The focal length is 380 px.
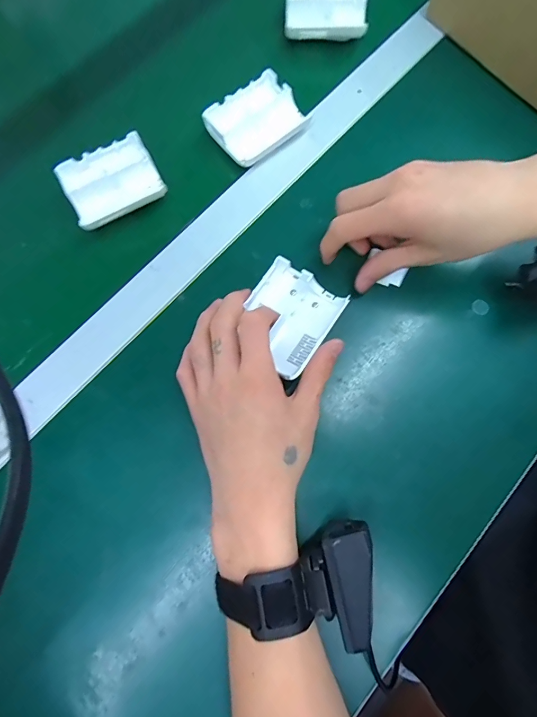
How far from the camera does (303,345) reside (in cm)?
30.1

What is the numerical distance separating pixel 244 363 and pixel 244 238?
0.137 meters

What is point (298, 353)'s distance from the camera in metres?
0.299

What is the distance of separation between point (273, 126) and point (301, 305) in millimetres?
182

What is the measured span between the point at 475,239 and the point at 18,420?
28.1cm

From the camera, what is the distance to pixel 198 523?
28.2 centimetres

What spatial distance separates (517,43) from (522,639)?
476 millimetres

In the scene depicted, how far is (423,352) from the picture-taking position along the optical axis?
1.039 ft

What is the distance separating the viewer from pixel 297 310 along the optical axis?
0.311m

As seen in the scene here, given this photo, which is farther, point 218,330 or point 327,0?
point 327,0

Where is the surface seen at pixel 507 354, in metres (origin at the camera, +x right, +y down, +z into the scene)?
(0.198, -0.003, 0.318)

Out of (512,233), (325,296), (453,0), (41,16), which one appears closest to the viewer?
(512,233)

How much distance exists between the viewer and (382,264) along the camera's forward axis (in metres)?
0.302

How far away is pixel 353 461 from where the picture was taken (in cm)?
29.2

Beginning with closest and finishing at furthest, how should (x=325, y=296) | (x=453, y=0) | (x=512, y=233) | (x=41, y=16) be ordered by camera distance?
(x=512, y=233), (x=325, y=296), (x=453, y=0), (x=41, y=16)

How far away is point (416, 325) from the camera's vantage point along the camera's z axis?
0.321 metres

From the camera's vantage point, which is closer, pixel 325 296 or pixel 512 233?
pixel 512 233

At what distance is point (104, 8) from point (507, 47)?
0.780 m

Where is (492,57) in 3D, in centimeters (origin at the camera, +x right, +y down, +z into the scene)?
(21.4, -28.7, 36.5)

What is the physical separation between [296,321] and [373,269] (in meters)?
0.074

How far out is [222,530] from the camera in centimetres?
24.8

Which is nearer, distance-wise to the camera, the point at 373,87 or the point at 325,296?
the point at 325,296

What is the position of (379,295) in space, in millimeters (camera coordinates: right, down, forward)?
(95, -54, 327)
